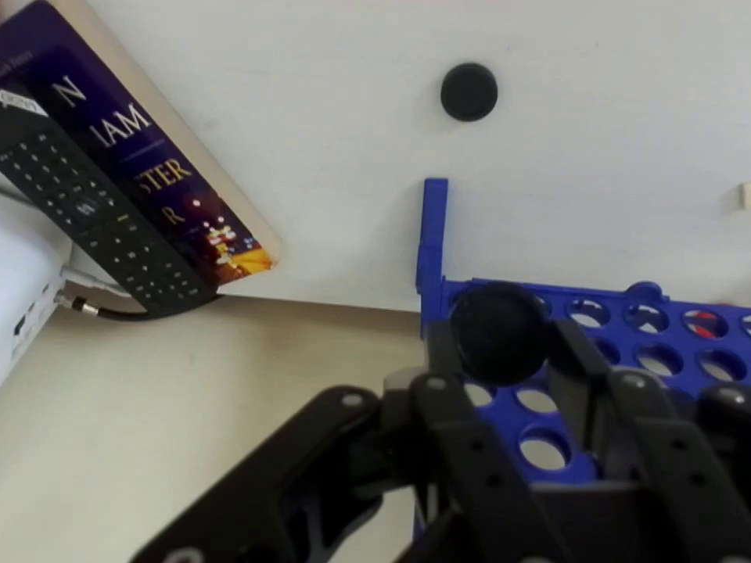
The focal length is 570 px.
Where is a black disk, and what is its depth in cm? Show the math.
Location: (498, 335)
Edges: (488, 282), (517, 383)
Size in the image = sqrt((517 - 488)^2 + (383 - 282)^2) = 105 px
True size ≈ 3.1 cm
Depth = focal length * true size / size in the image = 570 * 3.1 / 105 = 16.8 cm
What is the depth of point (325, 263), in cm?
41.9
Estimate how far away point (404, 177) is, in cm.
36.3
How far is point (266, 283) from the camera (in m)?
0.436
